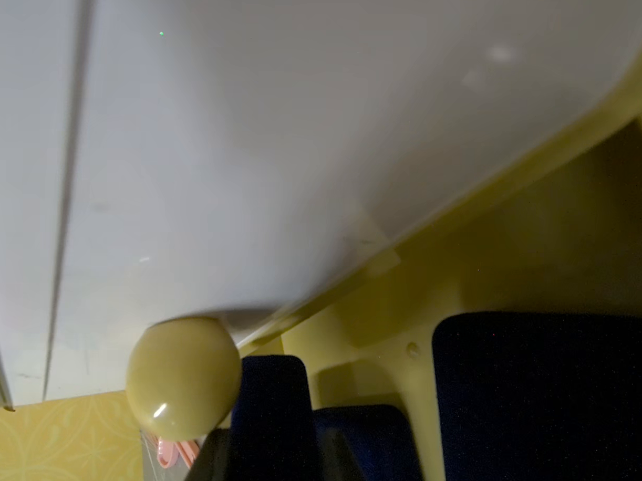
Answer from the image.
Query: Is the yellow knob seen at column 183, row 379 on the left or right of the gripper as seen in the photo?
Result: Left
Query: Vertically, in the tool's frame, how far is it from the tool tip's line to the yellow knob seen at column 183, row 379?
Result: 2.4 centimeters up
